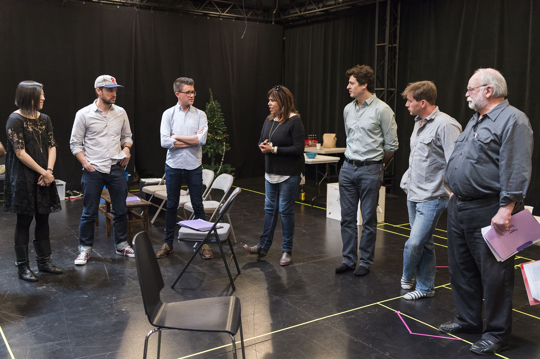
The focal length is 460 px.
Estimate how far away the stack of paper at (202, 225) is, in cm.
376.6
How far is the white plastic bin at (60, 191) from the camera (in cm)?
747.7
